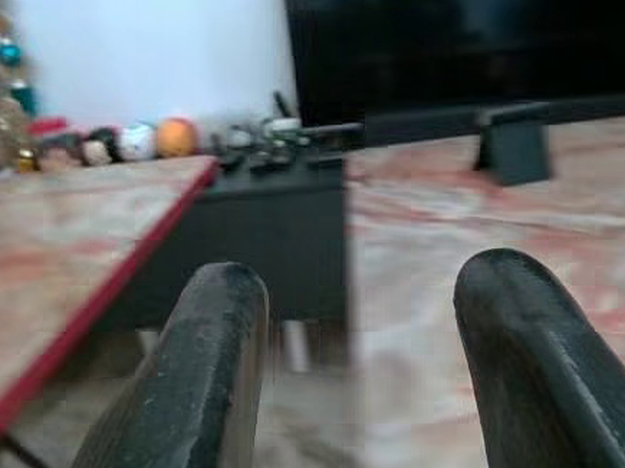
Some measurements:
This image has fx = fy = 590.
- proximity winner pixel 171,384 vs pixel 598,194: Pixel 171,384.
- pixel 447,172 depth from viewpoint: 66 cm.
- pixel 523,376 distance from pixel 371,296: 34 cm.
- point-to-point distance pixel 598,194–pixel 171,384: 55 cm.
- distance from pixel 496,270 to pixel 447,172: 58 cm.
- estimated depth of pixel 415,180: 65 cm.
